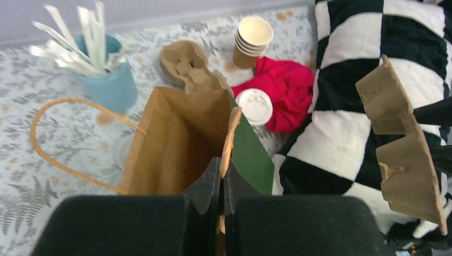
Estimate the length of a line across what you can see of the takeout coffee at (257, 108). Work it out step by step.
Physical size ≈ 8.8 cm
Edge pixels: (246, 89), (266, 122)
Size in the image = √((266 − 246)² + (122 − 89)²) = 39 px
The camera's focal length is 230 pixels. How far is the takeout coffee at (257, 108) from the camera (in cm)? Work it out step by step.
Distance = focal length × physical size ÷ size in the image = 230 × 8.8 ÷ 39 = 51.9 cm
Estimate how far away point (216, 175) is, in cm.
10.7
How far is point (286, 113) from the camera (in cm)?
61.2
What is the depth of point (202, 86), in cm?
56.1
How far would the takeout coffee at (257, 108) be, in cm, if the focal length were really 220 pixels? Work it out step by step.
Distance = focal length × physical size ÷ size in the image = 220 × 8.8 ÷ 39 = 49.6 cm
